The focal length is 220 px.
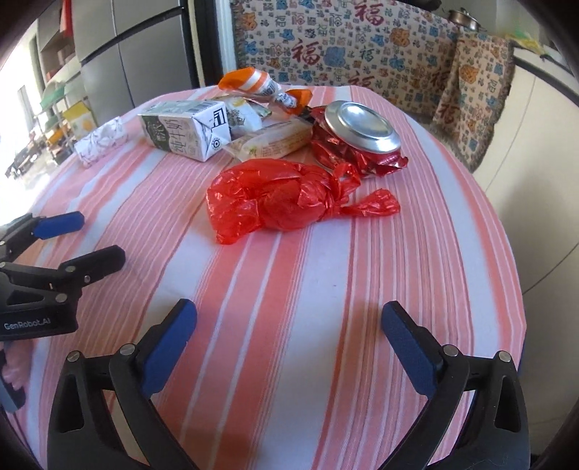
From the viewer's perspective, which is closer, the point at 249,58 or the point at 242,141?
the point at 242,141

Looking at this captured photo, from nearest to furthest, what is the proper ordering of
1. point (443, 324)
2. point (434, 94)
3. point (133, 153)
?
point (443, 324) < point (133, 153) < point (434, 94)

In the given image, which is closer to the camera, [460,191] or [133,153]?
[460,191]

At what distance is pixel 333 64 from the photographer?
2.312 ft

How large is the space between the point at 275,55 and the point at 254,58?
96 mm

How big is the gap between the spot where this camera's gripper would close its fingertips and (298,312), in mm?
18

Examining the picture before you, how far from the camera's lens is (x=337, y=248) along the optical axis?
13.5 centimetres

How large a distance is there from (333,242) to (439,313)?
0.082 meters

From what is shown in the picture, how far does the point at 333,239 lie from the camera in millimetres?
139

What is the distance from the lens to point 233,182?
122 millimetres

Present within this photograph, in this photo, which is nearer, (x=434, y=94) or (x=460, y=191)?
(x=460, y=191)

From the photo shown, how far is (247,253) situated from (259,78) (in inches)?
6.72

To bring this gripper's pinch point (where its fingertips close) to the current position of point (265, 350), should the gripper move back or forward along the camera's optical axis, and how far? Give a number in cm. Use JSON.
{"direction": "back", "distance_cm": 2.9}

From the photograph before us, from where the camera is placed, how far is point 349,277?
12.3 centimetres

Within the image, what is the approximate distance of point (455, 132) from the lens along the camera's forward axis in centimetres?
70.2

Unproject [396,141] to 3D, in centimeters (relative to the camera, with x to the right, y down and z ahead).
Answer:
(8.7, -7.8, 14.8)

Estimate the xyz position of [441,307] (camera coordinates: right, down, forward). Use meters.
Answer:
(0.094, 0.041, 0.107)

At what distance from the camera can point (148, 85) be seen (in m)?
0.777

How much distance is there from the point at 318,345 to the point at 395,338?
3.8cm

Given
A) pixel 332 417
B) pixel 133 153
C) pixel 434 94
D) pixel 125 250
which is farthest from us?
pixel 434 94

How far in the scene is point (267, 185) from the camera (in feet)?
0.401

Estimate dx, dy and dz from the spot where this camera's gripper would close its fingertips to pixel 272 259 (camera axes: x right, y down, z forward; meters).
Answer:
(-0.010, -0.025, 0.002)

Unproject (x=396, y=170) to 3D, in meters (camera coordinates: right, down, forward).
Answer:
(0.091, -0.057, 0.162)

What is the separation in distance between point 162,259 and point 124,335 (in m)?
0.057

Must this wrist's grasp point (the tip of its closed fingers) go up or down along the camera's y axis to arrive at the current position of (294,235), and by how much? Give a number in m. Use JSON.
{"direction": "up", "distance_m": 0.039}

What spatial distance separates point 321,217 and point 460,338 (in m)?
0.118

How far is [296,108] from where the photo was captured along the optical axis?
0.223 metres
